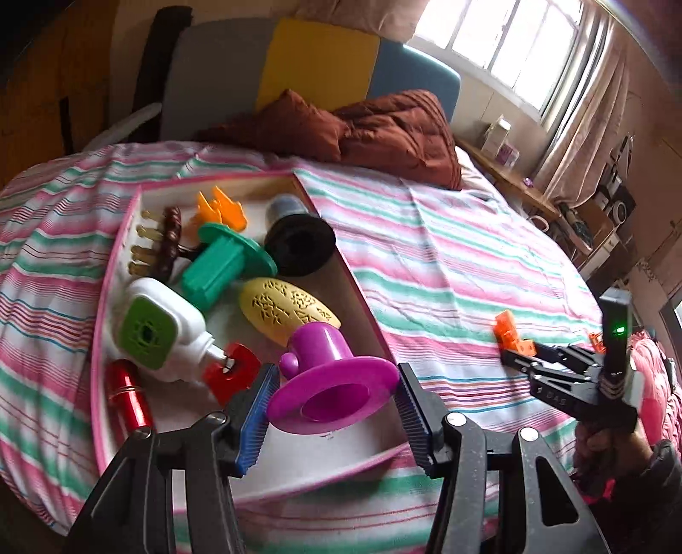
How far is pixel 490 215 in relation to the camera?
18.98 inches

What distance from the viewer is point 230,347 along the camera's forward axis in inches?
5.34

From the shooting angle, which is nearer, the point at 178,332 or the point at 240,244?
the point at 178,332

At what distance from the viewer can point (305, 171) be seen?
34.6 cm

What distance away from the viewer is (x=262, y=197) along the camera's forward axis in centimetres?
27.9

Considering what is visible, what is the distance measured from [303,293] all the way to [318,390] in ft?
0.32

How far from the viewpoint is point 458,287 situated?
290 mm

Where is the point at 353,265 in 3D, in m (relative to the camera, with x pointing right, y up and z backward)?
(0.018, 0.031, -0.251)

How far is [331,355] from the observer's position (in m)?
0.10

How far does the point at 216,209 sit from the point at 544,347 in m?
0.38

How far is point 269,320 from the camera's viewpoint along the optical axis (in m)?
0.16

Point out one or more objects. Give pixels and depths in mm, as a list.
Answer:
- tray (128, 239): 184 mm
- purple cup (333, 384): 90 mm
- bedspread (426, 256): 305 mm

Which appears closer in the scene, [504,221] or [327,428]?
[327,428]

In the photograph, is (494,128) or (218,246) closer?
(218,246)

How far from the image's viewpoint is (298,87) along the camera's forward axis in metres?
0.68

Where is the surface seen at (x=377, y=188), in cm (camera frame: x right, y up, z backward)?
(6.6, 17.2, -38.5)

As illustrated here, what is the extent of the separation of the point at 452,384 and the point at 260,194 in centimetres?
28.0

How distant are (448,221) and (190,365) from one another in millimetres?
411
